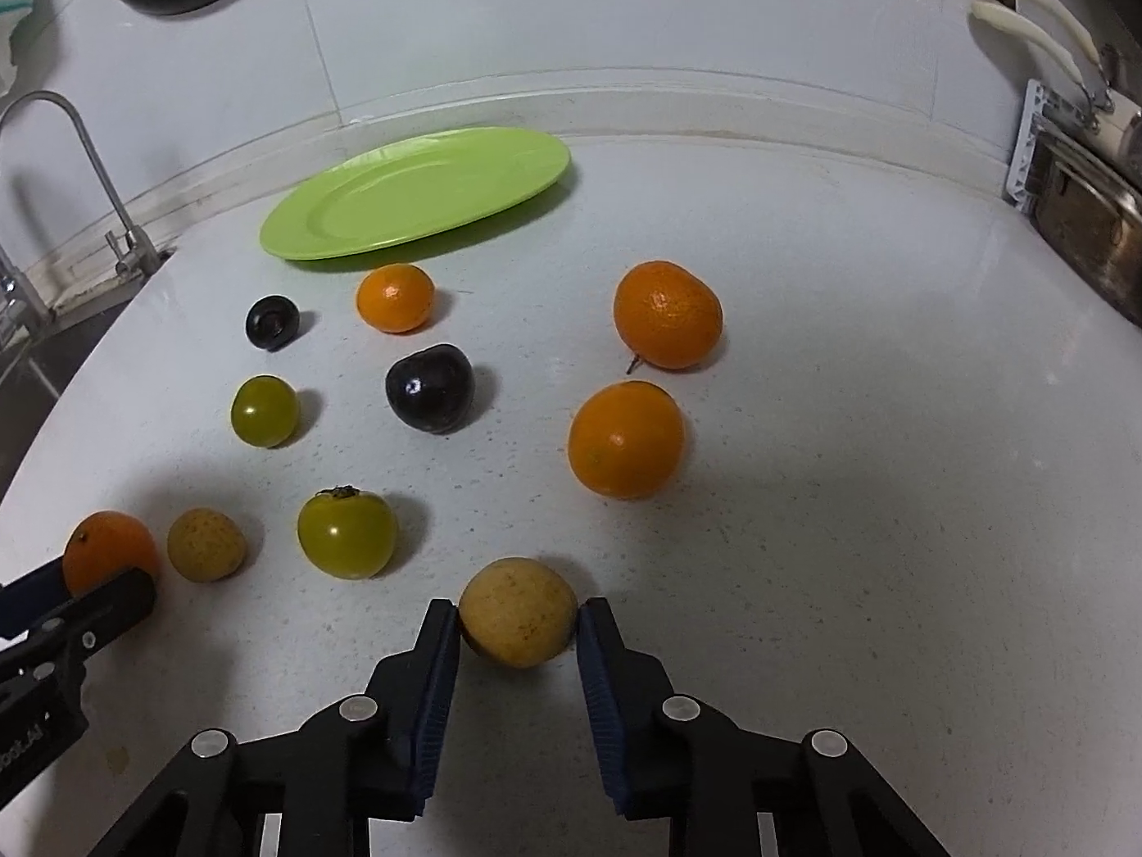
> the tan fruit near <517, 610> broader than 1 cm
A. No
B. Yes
B. Yes
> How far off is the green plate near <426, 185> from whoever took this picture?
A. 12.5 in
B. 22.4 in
A. 12.5 in
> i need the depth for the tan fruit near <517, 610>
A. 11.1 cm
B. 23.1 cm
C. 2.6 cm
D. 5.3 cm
A. 11.1 cm
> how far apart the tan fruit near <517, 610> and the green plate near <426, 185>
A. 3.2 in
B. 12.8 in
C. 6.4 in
B. 12.8 in
